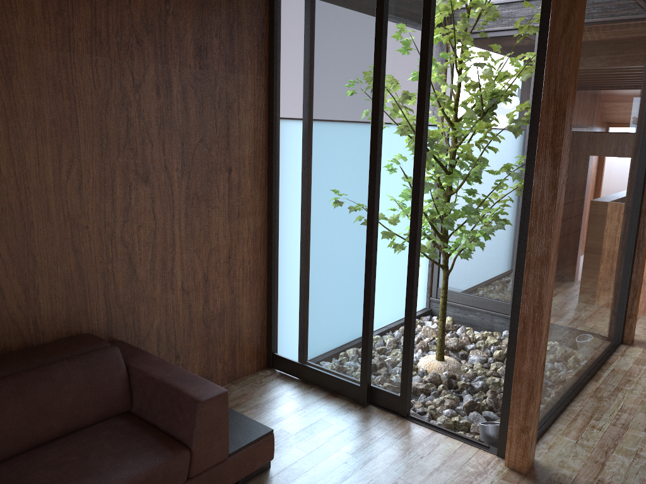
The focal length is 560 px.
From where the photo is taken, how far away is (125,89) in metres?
2.51

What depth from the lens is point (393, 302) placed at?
2910mm

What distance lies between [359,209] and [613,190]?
1.58m

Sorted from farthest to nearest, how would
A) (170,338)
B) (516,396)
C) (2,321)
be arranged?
1. (170,338)
2. (516,396)
3. (2,321)

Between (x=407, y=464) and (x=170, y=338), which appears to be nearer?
(x=407, y=464)

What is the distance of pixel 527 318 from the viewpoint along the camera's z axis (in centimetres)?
238

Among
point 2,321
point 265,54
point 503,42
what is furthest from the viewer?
point 503,42

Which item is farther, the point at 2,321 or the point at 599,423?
the point at 599,423

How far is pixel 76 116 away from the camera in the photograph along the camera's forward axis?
2.36m

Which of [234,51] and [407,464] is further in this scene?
[234,51]

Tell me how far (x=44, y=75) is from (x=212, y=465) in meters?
1.68

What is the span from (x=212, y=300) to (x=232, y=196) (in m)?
0.59

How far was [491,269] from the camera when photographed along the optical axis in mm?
4707

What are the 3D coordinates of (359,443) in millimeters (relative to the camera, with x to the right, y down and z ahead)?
(131, 956, 2697)

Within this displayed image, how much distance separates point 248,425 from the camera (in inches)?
97.6

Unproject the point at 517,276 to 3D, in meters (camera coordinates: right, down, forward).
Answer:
(0.81, 0.14, 2.44)

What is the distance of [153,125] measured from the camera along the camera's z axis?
264 cm

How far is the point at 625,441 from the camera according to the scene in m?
2.79

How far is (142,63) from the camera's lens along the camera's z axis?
2.55m

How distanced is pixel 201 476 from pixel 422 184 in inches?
63.3

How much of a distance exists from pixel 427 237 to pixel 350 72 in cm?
148

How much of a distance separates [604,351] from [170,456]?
9.86ft

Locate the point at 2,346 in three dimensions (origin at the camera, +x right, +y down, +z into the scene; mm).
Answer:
(-1333, 412, 2265)
